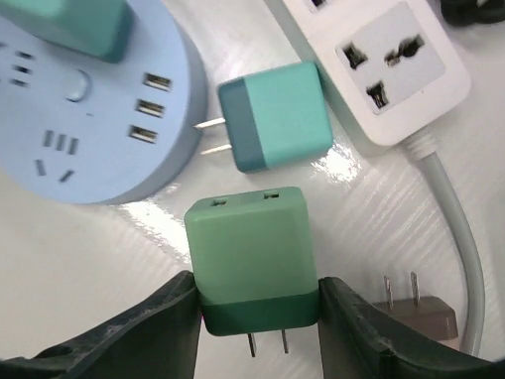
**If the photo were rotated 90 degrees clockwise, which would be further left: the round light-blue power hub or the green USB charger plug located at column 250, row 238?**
the green USB charger plug

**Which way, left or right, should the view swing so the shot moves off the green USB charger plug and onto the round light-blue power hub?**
left

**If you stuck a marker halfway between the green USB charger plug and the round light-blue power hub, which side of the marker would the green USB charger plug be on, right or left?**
right

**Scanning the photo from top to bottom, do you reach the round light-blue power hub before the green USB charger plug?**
yes

